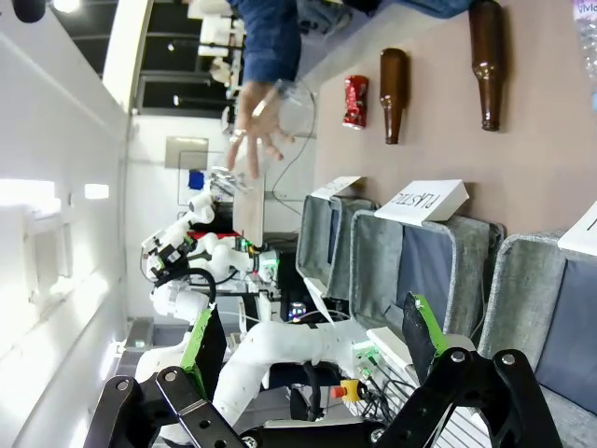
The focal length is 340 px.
- the surface at (547, 72) distance from viewpoint (cm): 27.4
- lens-to-surface at (505, 300) distance (cm): 29.0
- range to the surface at (516, 181) (cm): 35.3
- camera proximity the surface at (576, 245) vs the surface at (488, 32): surface at (576, 245)
- camera depth of the surface at (527, 112) (cm): 32.1
- depth to the surface at (507, 17) (cm): 30.7
- the surface at (507, 17)–the surface at (547, 72) distance (cm): 10.1
